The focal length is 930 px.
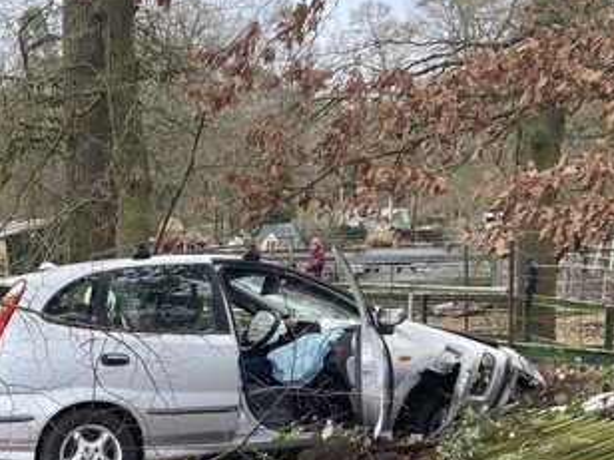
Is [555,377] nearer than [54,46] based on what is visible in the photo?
Yes

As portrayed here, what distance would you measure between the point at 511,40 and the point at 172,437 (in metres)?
3.84

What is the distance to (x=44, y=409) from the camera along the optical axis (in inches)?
231

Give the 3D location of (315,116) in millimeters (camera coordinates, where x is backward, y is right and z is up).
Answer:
(-6690, 62, 805)

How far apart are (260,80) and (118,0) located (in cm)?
357

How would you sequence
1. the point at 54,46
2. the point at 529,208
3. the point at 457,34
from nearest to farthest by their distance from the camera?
the point at 529,208
the point at 457,34
the point at 54,46

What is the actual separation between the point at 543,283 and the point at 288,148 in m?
7.42

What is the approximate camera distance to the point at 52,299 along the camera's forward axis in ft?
19.5

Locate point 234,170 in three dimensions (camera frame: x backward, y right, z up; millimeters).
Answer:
(-6872, -536, 436)

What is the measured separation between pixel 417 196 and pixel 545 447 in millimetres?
1771

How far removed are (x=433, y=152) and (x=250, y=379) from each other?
6.54 ft

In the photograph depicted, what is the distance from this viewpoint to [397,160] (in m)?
6.21

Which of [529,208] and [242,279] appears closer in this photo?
[529,208]

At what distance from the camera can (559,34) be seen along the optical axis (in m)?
6.07

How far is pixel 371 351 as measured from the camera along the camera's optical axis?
6239 millimetres

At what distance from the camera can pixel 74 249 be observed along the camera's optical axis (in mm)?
9566

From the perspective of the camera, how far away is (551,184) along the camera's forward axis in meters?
5.16

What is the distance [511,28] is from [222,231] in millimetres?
3419

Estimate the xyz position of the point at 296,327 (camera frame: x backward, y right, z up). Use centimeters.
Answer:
(-678, -8, -71)

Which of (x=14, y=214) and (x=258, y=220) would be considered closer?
(x=258, y=220)

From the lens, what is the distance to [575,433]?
6115 millimetres

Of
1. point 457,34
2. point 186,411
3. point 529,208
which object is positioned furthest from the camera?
point 457,34

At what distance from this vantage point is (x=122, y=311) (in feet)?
20.1
